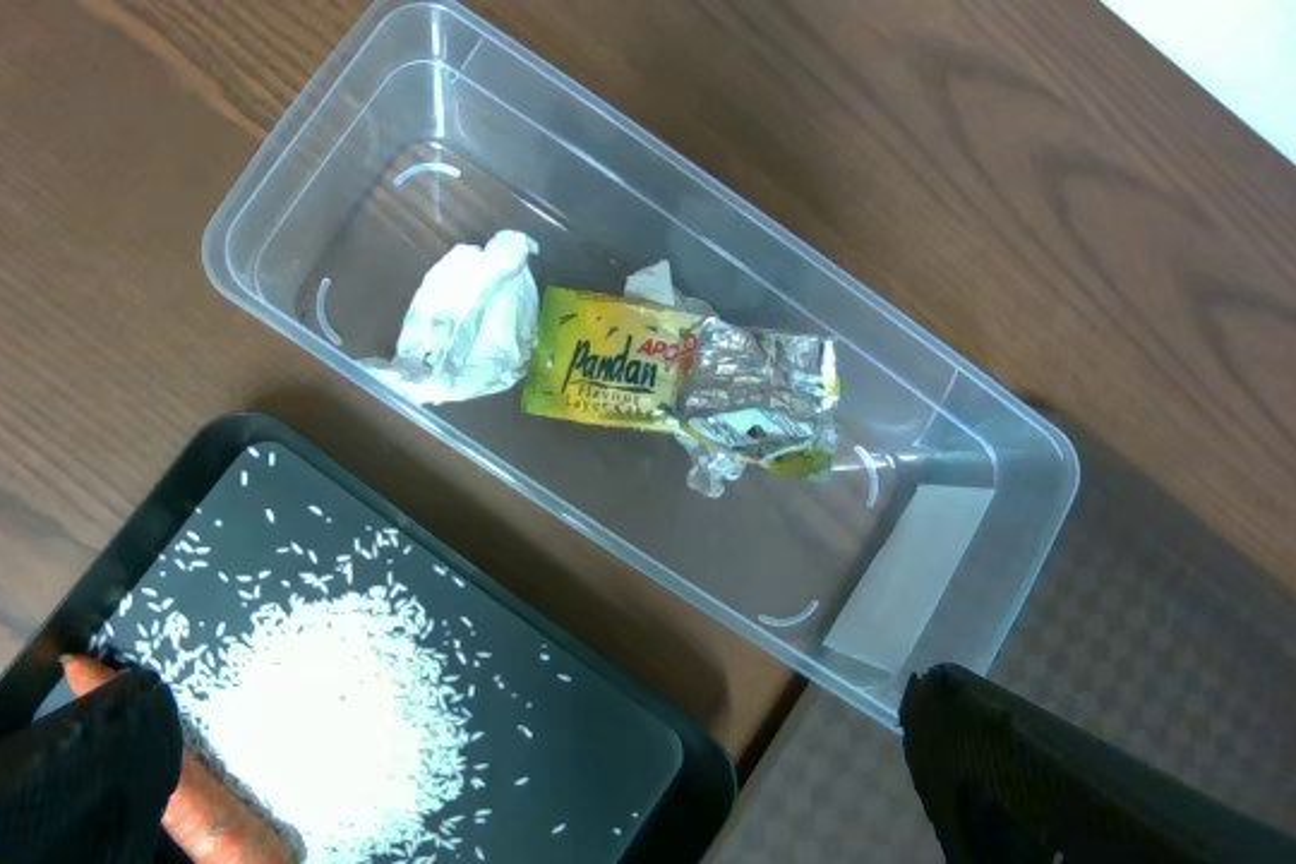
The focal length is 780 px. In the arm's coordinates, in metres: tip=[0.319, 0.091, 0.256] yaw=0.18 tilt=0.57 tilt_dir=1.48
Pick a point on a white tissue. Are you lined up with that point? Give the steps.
White tissue: at (469, 322)
Where the gripper would land: (435, 558)
Offset right in the picture ~ 0.010 m
Offset up in the picture ~ 0.100 m
Picture right, in the arm's axes = (cos(yaw), sin(yaw)) = (cos(0.18), sin(0.18)) = (0.984, 0.179)
Picture up, in the arm's axes = (-sin(yaw), cos(yaw)) = (-0.179, 0.984)
Move = offset right * picture right + offset up * picture up = 0.010 * (0.984, 0.179) + 0.100 * (-0.179, 0.984) = (-0.008, 0.100) m
Target = tip + move = (0.319, 0.091) + (-0.008, 0.100) = (0.311, 0.191) m
Length of the move = sqrt((-0.008)**2 + 0.100**2) = 0.100 m
Lined up (within 0.02 m)? 0.100 >= 0.02, so no
